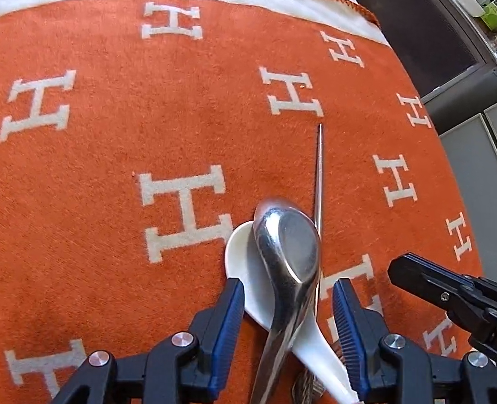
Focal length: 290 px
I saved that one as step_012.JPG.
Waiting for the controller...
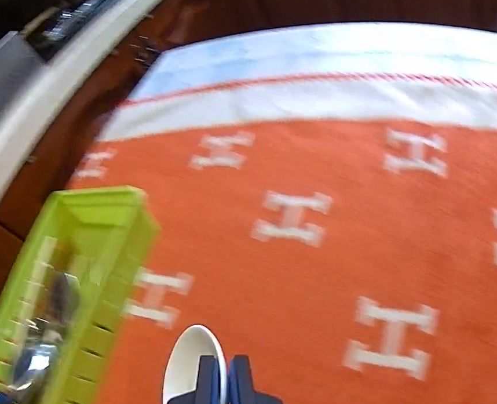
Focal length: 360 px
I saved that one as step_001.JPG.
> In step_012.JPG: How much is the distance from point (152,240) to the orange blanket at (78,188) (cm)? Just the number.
4.7
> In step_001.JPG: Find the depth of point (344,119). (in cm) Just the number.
31.0
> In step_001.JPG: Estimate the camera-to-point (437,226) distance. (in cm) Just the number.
22.1
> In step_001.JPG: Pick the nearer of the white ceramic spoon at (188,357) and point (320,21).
white ceramic spoon at (188,357)
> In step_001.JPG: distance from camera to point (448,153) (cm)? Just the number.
25.4
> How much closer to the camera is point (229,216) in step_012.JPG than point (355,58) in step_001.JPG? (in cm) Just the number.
22.2
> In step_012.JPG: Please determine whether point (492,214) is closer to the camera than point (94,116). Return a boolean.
False
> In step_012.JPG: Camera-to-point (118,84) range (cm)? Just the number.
14.9
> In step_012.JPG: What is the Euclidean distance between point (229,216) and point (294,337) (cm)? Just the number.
6.9
